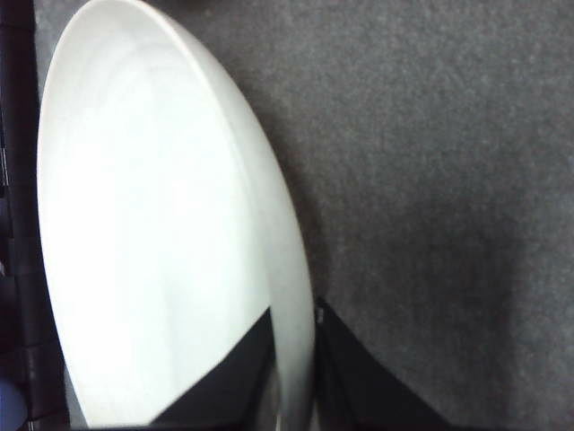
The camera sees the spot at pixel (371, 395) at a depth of 3.0 inches.
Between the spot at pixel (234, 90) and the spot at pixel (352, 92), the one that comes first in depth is the spot at pixel (234, 90).
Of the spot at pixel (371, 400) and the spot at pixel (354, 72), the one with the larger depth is the spot at pixel (354, 72).
